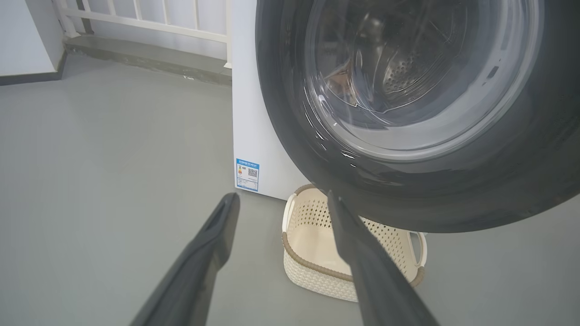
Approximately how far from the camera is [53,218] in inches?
19.04

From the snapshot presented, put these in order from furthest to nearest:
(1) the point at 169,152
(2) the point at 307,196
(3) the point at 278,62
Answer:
1. (1) the point at 169,152
2. (2) the point at 307,196
3. (3) the point at 278,62

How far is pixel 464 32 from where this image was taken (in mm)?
346

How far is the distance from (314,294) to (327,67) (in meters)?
0.451

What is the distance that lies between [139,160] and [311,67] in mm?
588

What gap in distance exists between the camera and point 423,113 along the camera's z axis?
0.423m

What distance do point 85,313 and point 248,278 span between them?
0.287 metres

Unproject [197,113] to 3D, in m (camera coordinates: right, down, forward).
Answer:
(-0.383, -0.181, 0.925)

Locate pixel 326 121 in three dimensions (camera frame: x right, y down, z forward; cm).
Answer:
(7.0, -7.0, 43.3)

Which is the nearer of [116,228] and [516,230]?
[116,228]

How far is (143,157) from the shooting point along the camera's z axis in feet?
2.237

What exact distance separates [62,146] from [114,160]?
7.19 inches

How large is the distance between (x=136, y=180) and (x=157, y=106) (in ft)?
1.442

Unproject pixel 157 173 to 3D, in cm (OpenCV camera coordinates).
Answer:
(-38.6, 4.6, 64.4)

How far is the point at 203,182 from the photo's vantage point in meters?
0.642

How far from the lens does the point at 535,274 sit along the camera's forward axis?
55.1cm

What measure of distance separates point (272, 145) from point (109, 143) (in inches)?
22.54

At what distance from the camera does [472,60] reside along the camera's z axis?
36.3 centimetres

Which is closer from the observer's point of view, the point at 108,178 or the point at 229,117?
the point at 108,178

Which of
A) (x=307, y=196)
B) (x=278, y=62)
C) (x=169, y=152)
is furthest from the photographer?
(x=169, y=152)

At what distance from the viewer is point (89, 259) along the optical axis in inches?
17.10

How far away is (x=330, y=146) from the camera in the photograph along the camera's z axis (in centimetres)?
41.6

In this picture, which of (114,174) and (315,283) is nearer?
(315,283)
